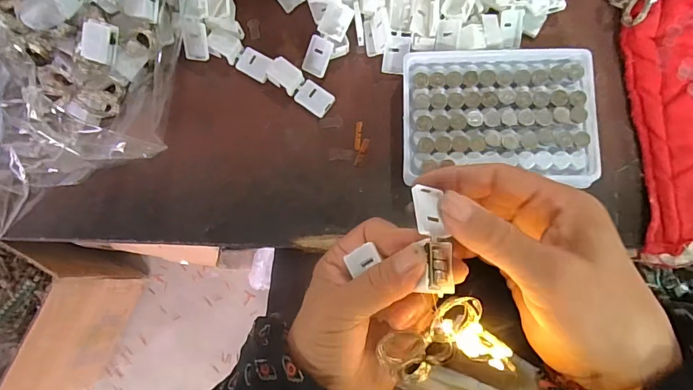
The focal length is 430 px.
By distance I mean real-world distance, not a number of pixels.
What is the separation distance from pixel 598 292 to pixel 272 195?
220 millimetres

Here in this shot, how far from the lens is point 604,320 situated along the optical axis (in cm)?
18.2

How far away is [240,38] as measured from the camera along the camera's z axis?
34.4 cm

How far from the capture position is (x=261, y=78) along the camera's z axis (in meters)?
0.34

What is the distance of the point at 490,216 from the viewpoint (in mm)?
202

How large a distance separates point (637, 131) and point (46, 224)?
44.9cm

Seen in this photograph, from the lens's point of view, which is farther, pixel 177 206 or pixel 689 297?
pixel 689 297

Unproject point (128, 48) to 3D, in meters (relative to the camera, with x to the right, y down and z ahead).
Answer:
(-0.160, -0.107, 0.317)

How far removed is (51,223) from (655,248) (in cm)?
44.2

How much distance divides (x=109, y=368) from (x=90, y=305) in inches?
10.64

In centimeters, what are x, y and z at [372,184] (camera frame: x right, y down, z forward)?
(1.9, -0.8, 31.8)

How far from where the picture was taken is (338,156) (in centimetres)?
32.8

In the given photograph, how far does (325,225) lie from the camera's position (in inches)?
12.31

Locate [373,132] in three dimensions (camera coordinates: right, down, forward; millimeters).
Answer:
(20, -48, 330)

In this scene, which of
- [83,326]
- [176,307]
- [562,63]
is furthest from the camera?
[176,307]

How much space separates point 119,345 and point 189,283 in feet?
0.71

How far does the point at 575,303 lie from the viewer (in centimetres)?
18.3

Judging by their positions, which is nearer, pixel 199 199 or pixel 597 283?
pixel 597 283

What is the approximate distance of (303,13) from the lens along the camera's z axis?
1.156 ft

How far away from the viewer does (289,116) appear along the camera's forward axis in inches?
13.27

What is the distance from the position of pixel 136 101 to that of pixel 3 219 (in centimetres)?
14.0

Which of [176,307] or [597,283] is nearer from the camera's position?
[597,283]

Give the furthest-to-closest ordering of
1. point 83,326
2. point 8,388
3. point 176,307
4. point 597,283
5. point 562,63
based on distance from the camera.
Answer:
point 176,307 > point 83,326 > point 8,388 > point 562,63 > point 597,283
